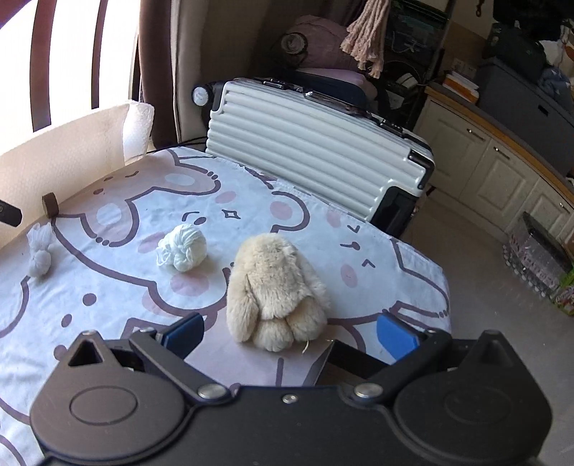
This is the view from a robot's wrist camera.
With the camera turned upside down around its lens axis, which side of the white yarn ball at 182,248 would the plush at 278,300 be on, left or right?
left

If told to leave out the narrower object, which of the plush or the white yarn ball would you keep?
the plush

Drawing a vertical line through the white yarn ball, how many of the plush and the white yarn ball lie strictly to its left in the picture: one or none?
none

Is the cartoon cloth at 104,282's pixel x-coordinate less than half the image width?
yes

